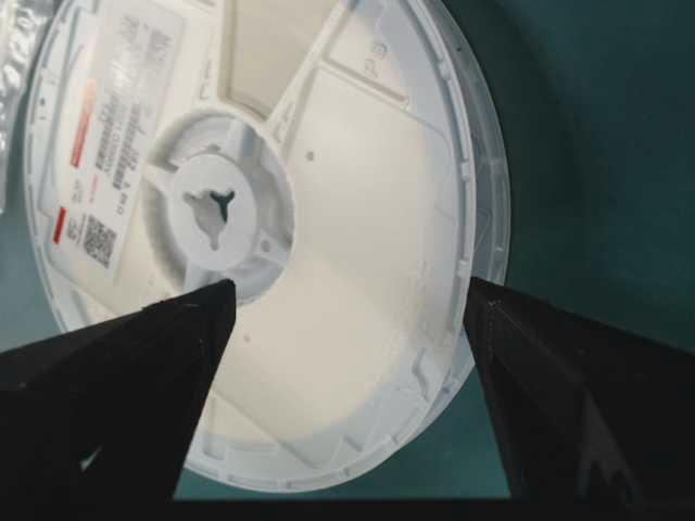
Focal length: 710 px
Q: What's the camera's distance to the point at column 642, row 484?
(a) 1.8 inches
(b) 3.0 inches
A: b
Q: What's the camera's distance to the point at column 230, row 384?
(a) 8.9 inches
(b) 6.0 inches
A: a
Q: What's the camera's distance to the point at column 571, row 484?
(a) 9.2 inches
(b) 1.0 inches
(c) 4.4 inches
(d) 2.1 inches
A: c
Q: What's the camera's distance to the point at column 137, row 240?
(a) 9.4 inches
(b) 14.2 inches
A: a
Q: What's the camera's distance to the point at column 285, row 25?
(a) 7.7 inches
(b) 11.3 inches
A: a
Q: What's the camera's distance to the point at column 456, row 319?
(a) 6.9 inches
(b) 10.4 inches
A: a
